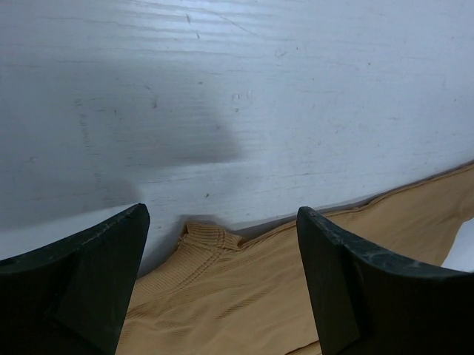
Q: How far are the tips of the gripper jaws from the cloth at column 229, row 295? In m, please. Use a full sentence.
A: Distance from the claw tips to the cloth is estimated at 0.104 m.
